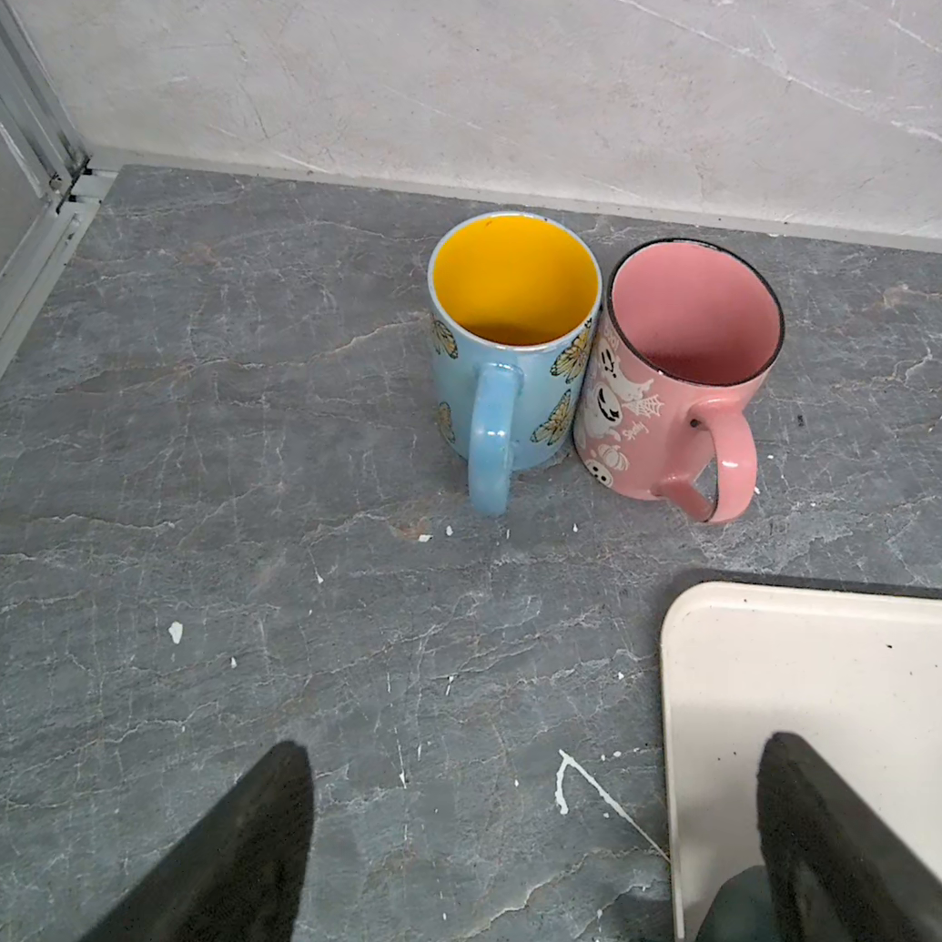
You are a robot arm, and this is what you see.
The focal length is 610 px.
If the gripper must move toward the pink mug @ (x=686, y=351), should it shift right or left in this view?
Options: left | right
right
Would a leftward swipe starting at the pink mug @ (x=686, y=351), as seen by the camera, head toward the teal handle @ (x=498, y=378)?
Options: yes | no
yes
